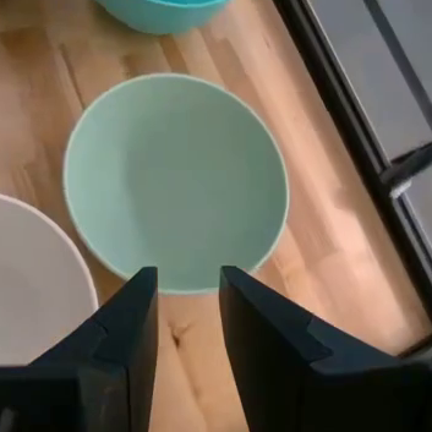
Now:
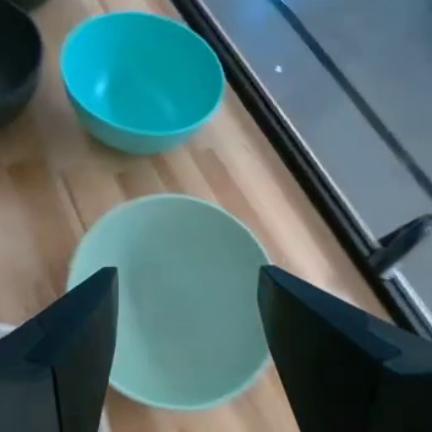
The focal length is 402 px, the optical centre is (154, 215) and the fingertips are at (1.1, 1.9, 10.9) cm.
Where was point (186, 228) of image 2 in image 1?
[194, 114]
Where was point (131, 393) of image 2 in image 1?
[116, 269]
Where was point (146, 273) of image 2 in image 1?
[146, 160]
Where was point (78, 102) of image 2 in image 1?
out of view
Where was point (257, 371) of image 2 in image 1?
[256, 264]
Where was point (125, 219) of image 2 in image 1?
[129, 96]
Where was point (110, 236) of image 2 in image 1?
[111, 115]
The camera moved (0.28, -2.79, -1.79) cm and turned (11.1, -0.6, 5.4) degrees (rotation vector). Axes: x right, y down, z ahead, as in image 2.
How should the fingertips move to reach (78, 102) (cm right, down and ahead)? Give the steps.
Match in image 1: out of view, so can't triangulate
Estimated depth ≈ 33.0 cm
Right of the camera = (x - centre x) × depth / focal length = (78 - 154) × 33.0 / 402 = -6.2 cm
Down from the camera = (y - centre y) × depth / focal length = (102 - 215) × 33.0 / 402 = -9.3 cm
Offset = (right, down, depth) - fingertips = (-6.2, -9.3, 33.0) - (1.1, 1.9, 10.9) = (-7.3, -11.2, 22.1) cm
Would closing now pinch that exact spot? no
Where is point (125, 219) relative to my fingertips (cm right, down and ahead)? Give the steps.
Match in image 1: (129, 96)
Lens distortion: small
With the camera's turn undone = (129, 96) rotated by (-11.1, 0.6, -5.4) degrees = (127, 180)
Shift in y = 180 - 219 = -39 px
Pixels from centre = 180 - 215 = -35 px
Depth = (focal length × move down - pixels from centre × move ahead) / shift = (402 × (-2.79) - (-35) × (-1.79)) / (-39) = (-1121.58 - 62.65) / (-39) = -1184.23 / (-39) = 30.4 cm
Right of the camera = (x - centre x) × depth / focal length = (125 - 154) × 30.4 / 402 = -2.2 cm
Down from the camera = (y - centre y) × depth / focal length = (219 - 215) × 30.4 / 402 = 0.3 cm
Offset = (right, down, depth) - fingertips = (-2.2, 0.3, 30.4) - (1.1, 1.9, 10.9) = (-3.3, -1.6, 19.5) cm
Would closing now pinch that exact spot? no
